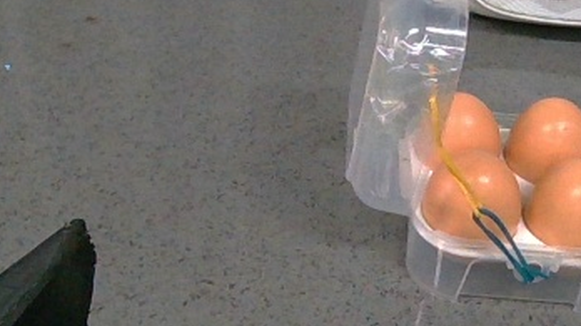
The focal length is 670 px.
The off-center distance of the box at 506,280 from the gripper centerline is 7.9 centimeters to the right.
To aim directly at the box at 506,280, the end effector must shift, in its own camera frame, down.
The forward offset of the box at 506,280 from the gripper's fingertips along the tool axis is 13.4 centimeters.
